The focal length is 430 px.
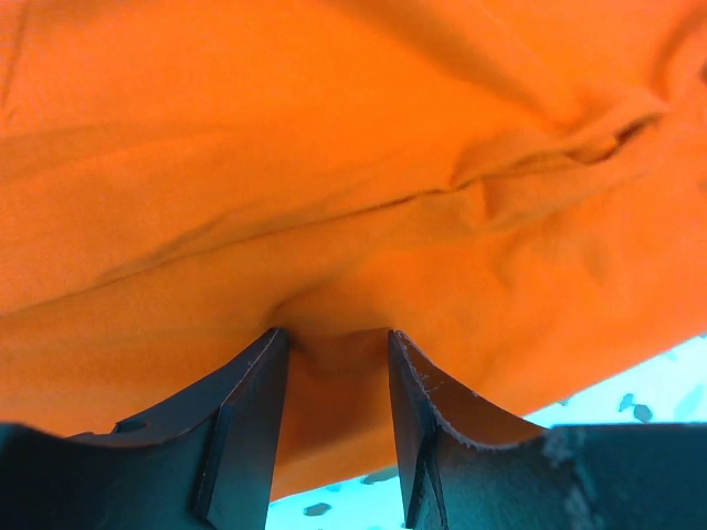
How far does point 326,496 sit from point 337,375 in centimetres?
5.5

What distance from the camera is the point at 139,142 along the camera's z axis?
122mm

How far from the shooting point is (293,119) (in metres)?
0.132

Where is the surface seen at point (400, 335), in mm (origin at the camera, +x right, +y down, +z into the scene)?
(12, 21, 135)

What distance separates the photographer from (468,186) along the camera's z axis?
0.147m

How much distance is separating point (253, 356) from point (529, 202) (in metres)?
0.105

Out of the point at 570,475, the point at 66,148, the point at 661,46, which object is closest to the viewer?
the point at 570,475

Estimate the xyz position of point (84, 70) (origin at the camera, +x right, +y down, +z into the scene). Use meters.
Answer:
(-0.074, -0.053, 0.114)

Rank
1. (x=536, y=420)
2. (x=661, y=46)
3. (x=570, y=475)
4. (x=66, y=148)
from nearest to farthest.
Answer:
(x=570, y=475)
(x=66, y=148)
(x=661, y=46)
(x=536, y=420)

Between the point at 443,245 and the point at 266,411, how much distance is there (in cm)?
8.2

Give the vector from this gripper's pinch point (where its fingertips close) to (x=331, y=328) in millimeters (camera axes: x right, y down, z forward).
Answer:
(-2, -4, 1)

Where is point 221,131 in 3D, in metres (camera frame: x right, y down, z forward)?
(-0.041, -0.041, 0.127)

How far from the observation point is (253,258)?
13.7 cm

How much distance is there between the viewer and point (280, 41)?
12.5 cm

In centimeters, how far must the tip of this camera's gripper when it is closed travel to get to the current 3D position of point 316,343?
0.8

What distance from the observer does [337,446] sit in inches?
6.17

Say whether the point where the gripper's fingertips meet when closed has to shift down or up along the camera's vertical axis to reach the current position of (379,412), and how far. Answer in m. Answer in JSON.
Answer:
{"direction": "down", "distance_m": 0.029}

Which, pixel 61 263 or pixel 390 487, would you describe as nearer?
pixel 61 263

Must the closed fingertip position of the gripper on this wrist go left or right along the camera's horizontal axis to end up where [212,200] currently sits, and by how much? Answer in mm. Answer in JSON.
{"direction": "left", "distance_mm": 36}

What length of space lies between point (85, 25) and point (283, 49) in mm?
52

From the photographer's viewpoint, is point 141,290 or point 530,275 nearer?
point 141,290

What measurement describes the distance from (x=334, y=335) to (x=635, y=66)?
0.467ft

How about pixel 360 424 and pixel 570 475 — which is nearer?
pixel 570 475

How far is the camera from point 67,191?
0.120 metres

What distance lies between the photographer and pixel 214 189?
127 mm

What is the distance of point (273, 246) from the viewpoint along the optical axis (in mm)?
138

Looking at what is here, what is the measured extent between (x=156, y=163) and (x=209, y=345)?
59 millimetres
